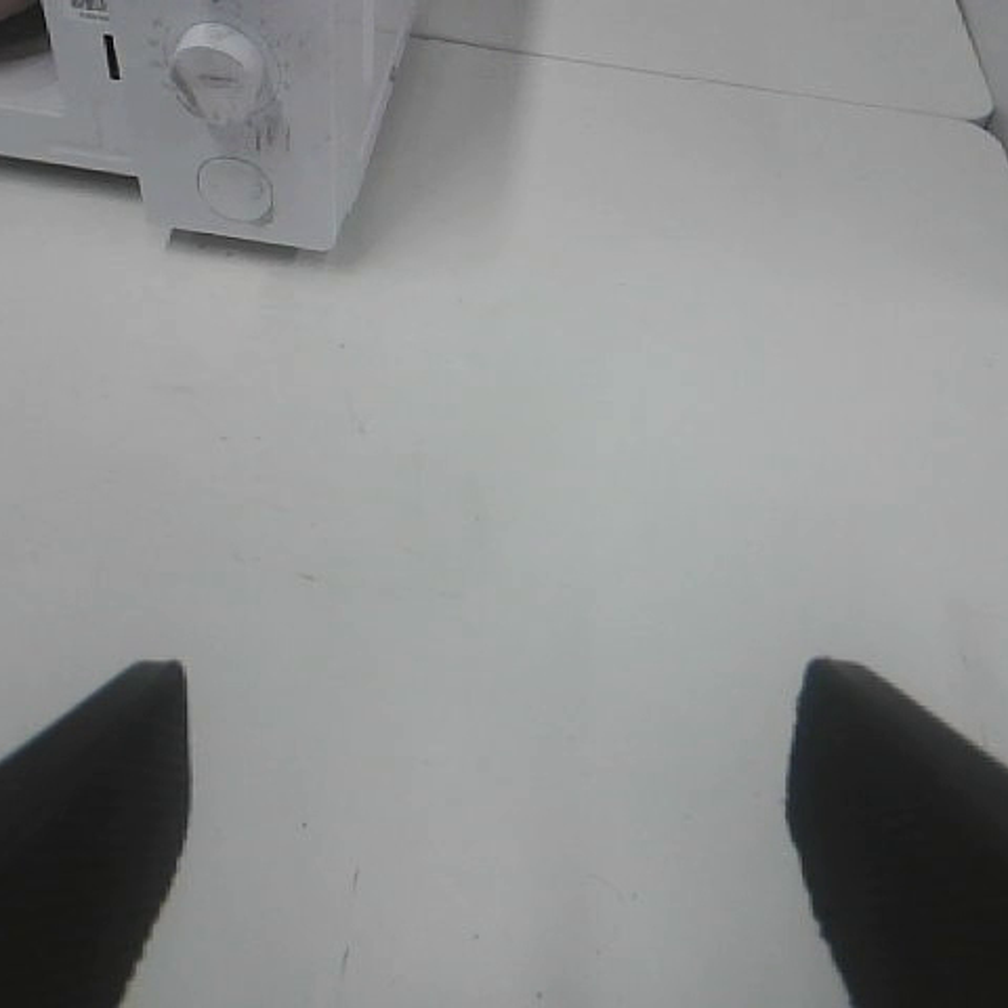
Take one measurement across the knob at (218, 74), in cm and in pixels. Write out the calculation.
Real size: about 3.7 cm
Edge pixels: (173, 74), (265, 74)
Size in pixels = 265 - 173 = 92 px
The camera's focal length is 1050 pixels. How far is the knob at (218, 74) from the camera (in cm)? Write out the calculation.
Depth = focal length * real size / size in pixels = 1050 * 3.7 / 92 = 42.2 cm
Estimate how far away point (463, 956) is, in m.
0.33
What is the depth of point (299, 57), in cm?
43.9
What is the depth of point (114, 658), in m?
0.39
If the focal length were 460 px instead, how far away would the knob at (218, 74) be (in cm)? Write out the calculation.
Depth = focal length * real size / size in pixels = 460 * 3.7 / 92 = 18.5 cm
